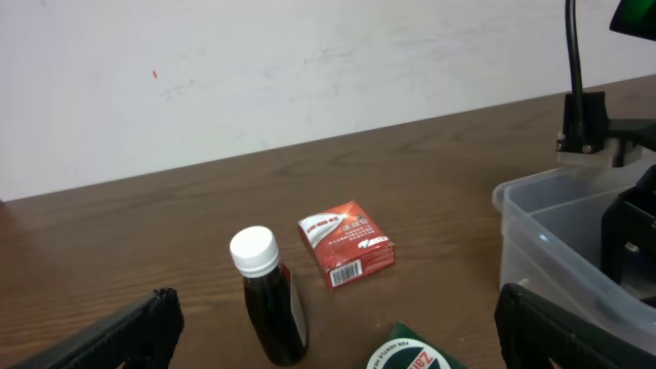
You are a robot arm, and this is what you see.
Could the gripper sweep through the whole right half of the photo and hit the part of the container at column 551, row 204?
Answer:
yes
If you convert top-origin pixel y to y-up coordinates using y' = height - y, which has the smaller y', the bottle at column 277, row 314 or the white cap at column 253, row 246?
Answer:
the bottle
